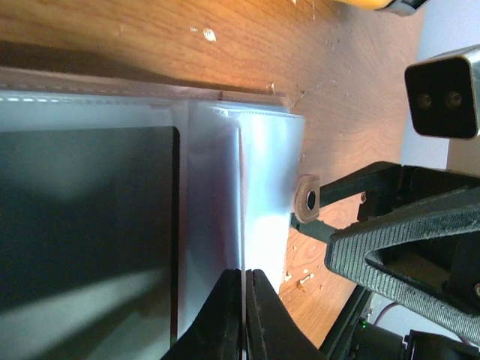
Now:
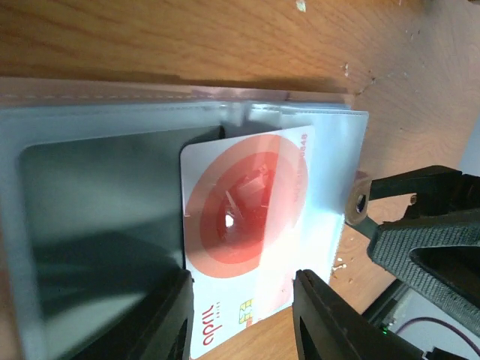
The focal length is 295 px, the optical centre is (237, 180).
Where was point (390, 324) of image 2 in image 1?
[368, 315]
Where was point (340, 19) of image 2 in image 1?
[255, 41]
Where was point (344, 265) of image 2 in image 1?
[312, 275]
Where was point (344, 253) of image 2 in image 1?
[309, 264]
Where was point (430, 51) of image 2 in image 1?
[352, 56]
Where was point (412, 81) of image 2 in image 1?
[342, 86]
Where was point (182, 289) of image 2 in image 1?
on the gripper
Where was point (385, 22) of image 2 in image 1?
[303, 36]
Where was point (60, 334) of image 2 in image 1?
out of view
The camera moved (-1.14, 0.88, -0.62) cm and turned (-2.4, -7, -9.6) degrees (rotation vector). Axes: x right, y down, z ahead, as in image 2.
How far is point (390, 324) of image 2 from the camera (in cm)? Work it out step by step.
Match in image 1: (368, 315)
Lens distortion: small
Without the rotation = (368, 315) rotated by (2.4, 7, 9.6) degrees = (385, 331)
Parallax in y = 331 − 324 = 7 px, too small to triangulate
Estimated depth ≈ 49.6 cm
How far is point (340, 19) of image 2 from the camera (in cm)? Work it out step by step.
Match in image 1: (255, 41)
Lens distortion: small
Without the rotation = (255, 41) rotated by (2.4, 7, 9.6) degrees = (317, 31)
Parallax in x = 317 − 340 = -23 px
Pixels from centre = 317 − 237 = 80 px
Depth = (focal length × move right − pixels from centre × move ahead) / parallax = (295 × (-1.14) − 80 × (-0.62)) / (-23) = (-336.3 − (-49.6)) / (-23) = -286.7 / (-23) = 12.5 cm
